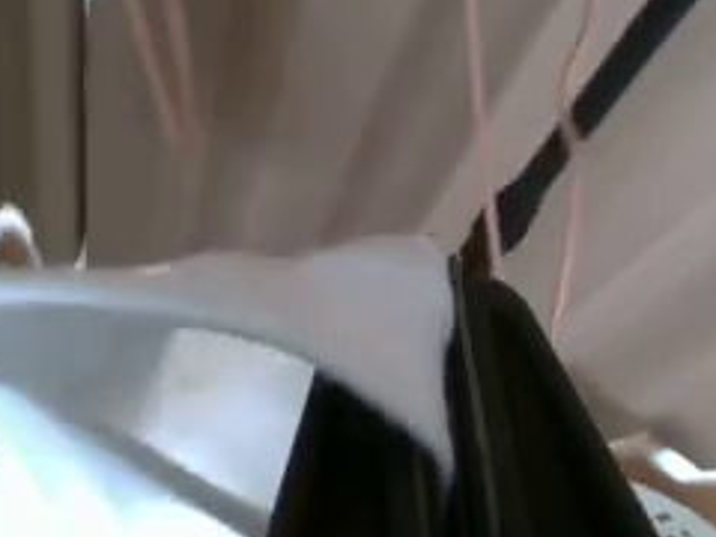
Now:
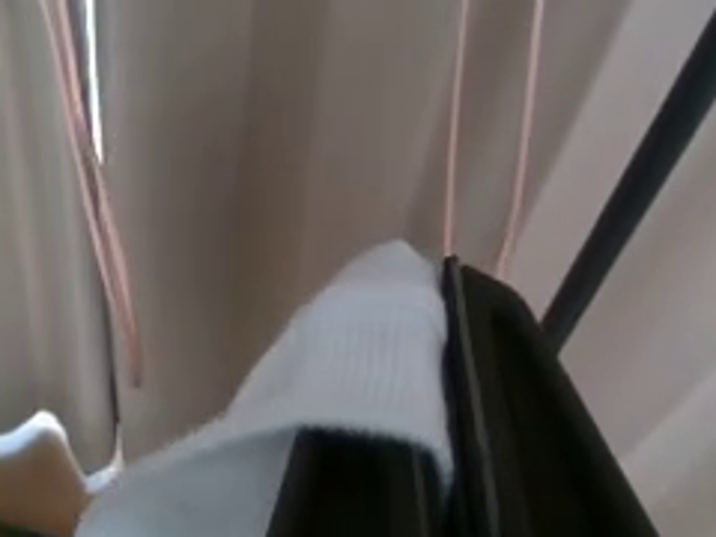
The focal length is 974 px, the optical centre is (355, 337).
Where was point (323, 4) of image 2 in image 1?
out of view
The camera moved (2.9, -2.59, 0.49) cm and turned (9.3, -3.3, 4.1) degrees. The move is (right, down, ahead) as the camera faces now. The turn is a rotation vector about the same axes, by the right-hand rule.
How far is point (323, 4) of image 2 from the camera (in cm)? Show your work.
Same point in image 1: out of view, so can't triangulate
Depth ≈ 72.8 cm
